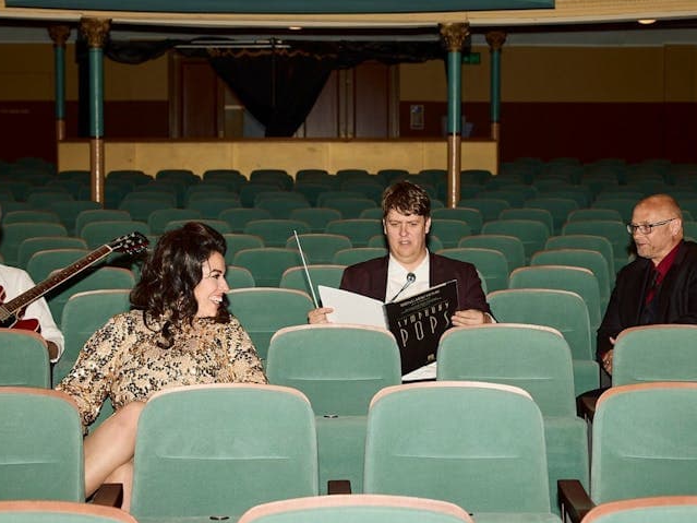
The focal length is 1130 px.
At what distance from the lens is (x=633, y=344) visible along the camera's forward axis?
4622 millimetres

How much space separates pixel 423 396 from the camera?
3.35 meters

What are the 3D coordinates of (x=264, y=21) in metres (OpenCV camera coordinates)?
(-1.09, -3.11, 14.65)

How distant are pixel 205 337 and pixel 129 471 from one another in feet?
1.88

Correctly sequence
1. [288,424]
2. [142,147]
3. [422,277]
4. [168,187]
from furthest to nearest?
[142,147] > [168,187] > [422,277] > [288,424]

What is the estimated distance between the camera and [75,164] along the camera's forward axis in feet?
56.9

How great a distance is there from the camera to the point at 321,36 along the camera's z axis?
68.5 feet

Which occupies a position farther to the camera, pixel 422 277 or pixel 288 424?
pixel 422 277

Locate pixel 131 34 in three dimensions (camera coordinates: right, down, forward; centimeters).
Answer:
(-413, -432, 2155)

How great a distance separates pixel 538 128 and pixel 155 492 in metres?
21.0

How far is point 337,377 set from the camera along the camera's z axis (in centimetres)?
440

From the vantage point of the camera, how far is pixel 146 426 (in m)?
3.36

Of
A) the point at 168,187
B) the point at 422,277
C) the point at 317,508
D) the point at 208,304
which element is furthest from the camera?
the point at 168,187

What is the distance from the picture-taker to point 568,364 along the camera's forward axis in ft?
14.7

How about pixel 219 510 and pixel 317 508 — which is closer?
pixel 317 508

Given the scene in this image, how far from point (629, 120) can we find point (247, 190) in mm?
12761

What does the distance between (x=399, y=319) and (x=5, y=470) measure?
6.21 ft

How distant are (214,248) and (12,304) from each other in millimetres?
1414

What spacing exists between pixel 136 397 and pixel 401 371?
1268 mm

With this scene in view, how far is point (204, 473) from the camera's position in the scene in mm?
3378

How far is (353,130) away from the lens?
23251mm

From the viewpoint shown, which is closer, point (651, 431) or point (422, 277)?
point (651, 431)

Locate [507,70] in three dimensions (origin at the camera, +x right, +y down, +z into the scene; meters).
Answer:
(3.34, -4.00, 23.61)
